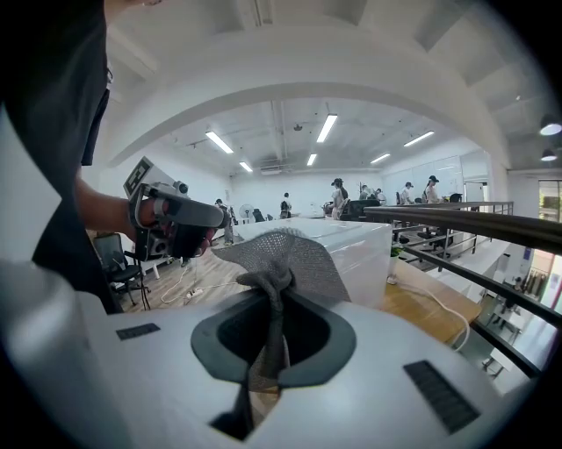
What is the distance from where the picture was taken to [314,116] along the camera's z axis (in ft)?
9.903

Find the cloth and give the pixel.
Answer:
[279, 257]

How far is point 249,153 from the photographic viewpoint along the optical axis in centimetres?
479.2

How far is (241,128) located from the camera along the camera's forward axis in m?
3.140

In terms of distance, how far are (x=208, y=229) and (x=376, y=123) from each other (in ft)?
17.511

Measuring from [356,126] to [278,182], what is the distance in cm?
372.6

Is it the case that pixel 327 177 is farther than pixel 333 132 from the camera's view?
Yes

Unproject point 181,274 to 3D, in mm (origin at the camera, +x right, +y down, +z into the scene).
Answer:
(-2022, 1025, 2227)

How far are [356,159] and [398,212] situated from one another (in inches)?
235.13

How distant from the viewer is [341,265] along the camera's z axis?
180 millimetres

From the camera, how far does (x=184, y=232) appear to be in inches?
7.04

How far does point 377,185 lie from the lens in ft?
17.668

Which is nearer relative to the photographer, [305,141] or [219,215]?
[219,215]

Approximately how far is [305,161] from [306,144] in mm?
966

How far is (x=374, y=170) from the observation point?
5.328m

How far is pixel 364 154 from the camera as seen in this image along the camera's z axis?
5.054 metres

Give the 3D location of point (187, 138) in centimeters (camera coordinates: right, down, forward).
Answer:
(-251.8, -230.6, 276.6)

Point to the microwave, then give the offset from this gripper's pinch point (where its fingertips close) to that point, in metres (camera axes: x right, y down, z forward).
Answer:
(347, 246), offset (0.106, -0.018, 0.079)

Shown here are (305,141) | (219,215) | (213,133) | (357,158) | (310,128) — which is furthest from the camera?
(357,158)
